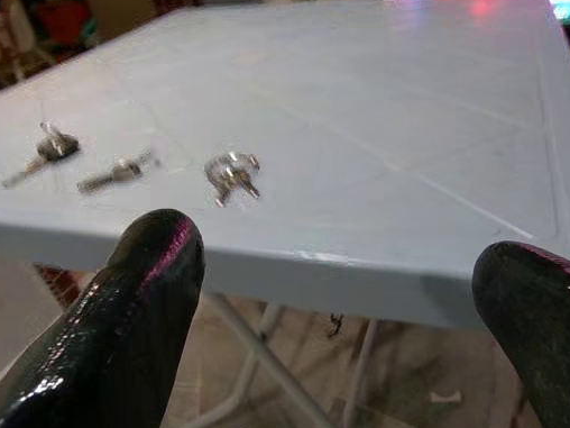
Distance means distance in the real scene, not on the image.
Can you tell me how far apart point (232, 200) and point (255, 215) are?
2.9 cm

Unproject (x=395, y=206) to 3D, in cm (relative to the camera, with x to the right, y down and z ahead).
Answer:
(7.1, -0.5, 28.7)

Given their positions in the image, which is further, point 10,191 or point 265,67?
point 265,67

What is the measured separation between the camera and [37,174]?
44.5cm

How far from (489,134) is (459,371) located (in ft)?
2.531

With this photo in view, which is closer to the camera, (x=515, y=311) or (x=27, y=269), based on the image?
(x=515, y=311)

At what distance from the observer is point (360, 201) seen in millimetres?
301

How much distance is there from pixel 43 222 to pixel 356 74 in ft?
1.141

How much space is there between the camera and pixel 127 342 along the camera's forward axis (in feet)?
0.217

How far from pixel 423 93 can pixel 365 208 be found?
197 millimetres

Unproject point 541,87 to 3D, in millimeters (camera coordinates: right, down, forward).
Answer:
(231, -115, 398)

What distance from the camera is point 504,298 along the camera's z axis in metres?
0.090

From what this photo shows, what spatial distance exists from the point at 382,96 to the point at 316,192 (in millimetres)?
180

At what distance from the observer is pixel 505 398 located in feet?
2.920

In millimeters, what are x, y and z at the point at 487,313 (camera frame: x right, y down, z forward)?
(45, 22, 98)

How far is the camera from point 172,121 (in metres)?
0.493

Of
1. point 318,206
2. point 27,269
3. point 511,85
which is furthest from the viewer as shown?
point 27,269

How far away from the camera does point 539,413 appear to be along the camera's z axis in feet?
0.259

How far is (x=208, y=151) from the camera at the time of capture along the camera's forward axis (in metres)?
0.412

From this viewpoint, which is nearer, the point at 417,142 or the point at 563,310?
the point at 563,310

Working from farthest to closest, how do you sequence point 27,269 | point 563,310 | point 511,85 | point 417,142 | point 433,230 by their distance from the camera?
point 27,269 > point 511,85 > point 417,142 > point 433,230 > point 563,310

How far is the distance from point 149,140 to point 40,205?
0.379 ft

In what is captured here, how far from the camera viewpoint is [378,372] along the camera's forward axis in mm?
1002
